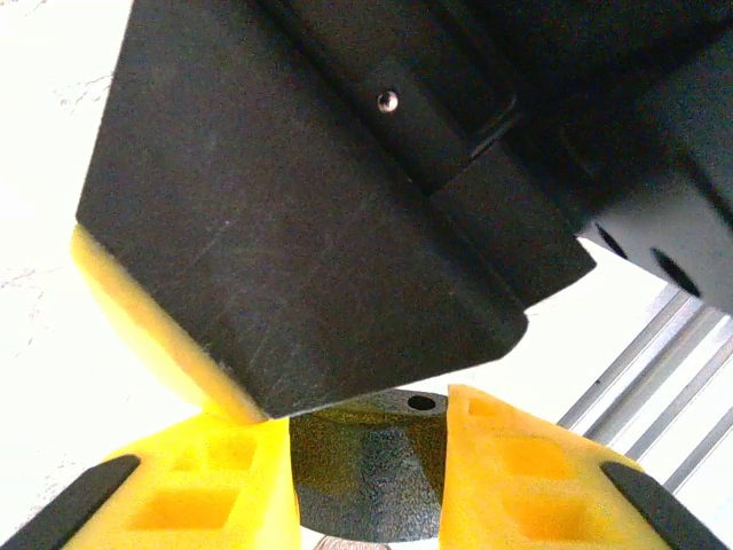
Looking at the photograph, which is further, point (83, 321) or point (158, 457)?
point (83, 321)

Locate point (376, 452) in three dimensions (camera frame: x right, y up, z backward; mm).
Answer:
(2, -32, -79)

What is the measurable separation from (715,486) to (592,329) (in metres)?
0.118

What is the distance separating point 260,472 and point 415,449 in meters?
0.023

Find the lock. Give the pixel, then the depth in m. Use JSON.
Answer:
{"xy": [369, 492], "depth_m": 0.081}

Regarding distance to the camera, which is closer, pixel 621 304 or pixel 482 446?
pixel 482 446

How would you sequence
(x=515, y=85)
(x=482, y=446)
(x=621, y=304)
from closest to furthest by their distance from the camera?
(x=515, y=85) < (x=482, y=446) < (x=621, y=304)

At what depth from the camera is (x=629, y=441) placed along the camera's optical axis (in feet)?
0.783

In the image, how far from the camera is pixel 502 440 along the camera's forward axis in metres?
0.071

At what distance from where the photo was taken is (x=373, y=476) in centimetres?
8.0

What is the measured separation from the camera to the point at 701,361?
0.808 feet

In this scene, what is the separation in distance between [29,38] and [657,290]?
32.3cm

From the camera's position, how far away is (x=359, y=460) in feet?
0.260

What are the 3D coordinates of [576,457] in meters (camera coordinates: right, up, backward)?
(0.031, -0.027, -0.066)

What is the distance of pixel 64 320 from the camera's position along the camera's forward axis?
0.192m

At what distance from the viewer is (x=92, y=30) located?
191 millimetres

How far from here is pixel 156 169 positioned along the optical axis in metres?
0.051

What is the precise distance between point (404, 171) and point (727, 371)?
0.289m
